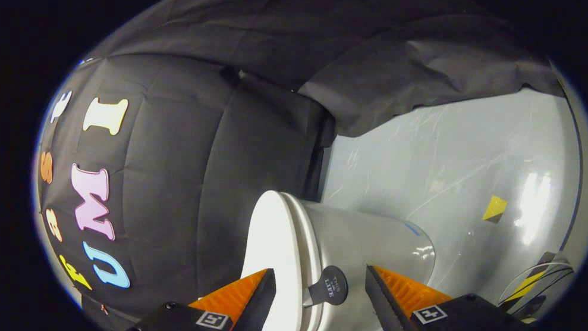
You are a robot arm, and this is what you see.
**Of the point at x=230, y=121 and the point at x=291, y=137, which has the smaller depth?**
The point at x=230, y=121 is nearer.

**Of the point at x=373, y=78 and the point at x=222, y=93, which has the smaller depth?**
The point at x=373, y=78 is nearer.

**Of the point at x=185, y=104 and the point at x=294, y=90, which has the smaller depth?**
The point at x=185, y=104 is nearer.

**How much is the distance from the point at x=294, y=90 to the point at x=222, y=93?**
I'd say 31.7 cm.

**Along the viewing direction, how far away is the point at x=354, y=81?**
About 60.3 cm.

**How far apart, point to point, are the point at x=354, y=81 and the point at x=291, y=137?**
Around 36.6 cm, point to point.

